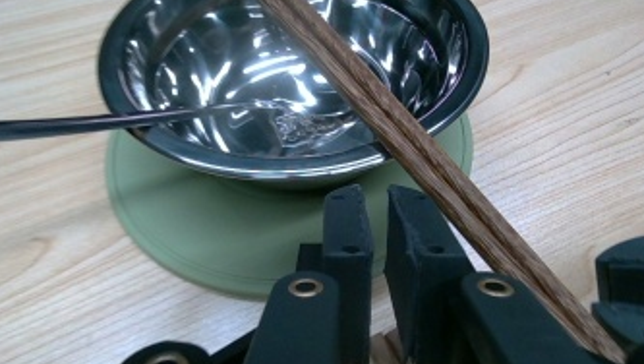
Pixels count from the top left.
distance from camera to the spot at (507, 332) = 5.4 cm
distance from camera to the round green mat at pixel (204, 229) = 16.1 cm
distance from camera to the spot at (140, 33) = 16.4 cm
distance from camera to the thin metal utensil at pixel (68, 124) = 10.9 cm
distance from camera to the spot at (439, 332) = 7.0 cm
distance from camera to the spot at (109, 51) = 15.1 cm
